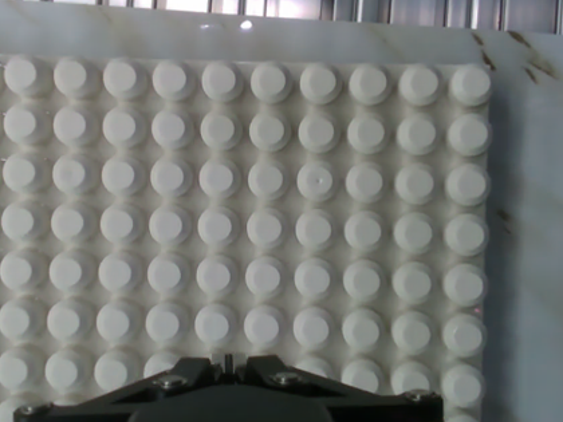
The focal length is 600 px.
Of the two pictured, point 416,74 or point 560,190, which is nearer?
point 416,74

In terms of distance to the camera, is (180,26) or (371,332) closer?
(371,332)

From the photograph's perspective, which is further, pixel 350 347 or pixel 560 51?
pixel 560 51

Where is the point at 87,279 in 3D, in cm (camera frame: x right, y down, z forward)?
(-12.6, 4.4, 38.6)

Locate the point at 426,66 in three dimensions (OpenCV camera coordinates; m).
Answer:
(0.092, -0.092, 0.391)

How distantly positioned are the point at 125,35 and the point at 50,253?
6.34 inches

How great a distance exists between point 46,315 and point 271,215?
6.34 inches

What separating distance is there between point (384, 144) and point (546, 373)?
19.9cm

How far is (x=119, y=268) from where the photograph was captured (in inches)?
15.13

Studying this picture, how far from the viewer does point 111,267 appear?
38.5 centimetres

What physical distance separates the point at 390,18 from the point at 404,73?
0.066 m

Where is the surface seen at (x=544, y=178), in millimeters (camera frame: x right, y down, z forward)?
(182, -23, 435)

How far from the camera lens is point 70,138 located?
1.250ft

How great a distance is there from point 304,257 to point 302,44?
0.151 meters

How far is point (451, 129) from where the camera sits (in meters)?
0.392

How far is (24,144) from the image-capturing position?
38.3cm

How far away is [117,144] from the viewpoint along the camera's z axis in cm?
38.3

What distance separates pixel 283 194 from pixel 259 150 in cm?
3.3

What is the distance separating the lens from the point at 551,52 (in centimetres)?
43.4

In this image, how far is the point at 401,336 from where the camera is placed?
0.394m

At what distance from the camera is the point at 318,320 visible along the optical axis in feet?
1.280
